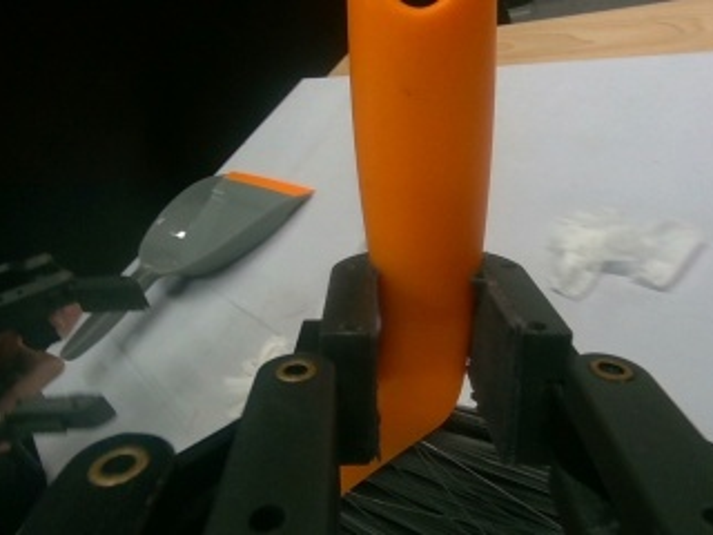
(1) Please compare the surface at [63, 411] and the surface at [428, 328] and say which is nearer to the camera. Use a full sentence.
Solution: Weighing the surface at [63, 411] against the surface at [428, 328] for camera distance, the nearer is the surface at [428, 328].
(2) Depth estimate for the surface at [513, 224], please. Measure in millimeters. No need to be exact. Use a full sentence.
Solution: In this image, the depth of the surface at [513, 224] is roughly 297 mm.
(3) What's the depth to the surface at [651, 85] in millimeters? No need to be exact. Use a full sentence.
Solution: Measured from the camera, the surface at [651, 85] is 305 mm away.
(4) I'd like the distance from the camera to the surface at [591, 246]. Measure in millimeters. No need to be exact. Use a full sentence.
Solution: The distance between the lens and the surface at [591, 246] is 255 mm.
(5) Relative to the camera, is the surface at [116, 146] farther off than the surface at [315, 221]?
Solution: Yep
